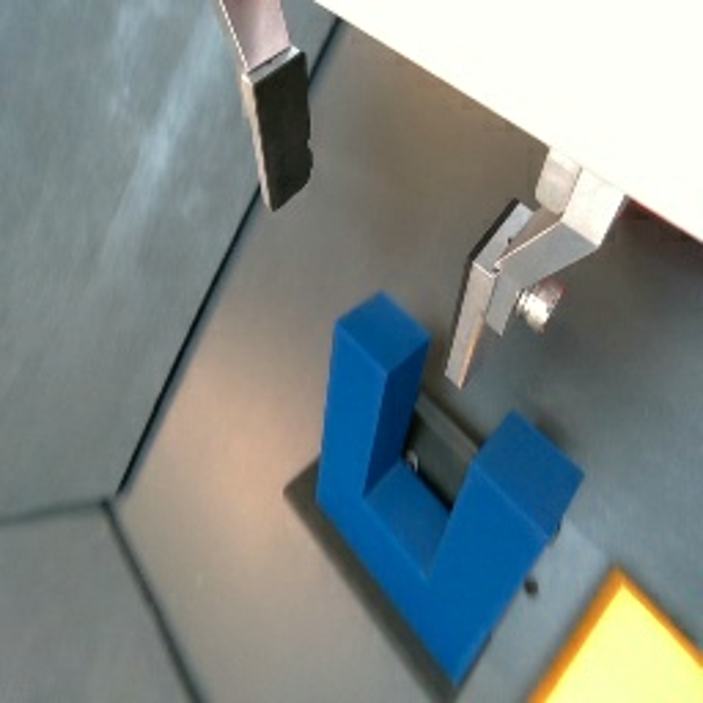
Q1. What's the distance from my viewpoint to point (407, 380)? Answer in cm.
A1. 18.6 cm

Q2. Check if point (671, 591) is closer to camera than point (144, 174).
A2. yes

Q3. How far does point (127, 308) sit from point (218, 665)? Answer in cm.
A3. 21.1 cm

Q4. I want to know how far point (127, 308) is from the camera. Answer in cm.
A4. 33.4 cm

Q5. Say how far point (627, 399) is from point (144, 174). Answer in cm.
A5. 32.9 cm

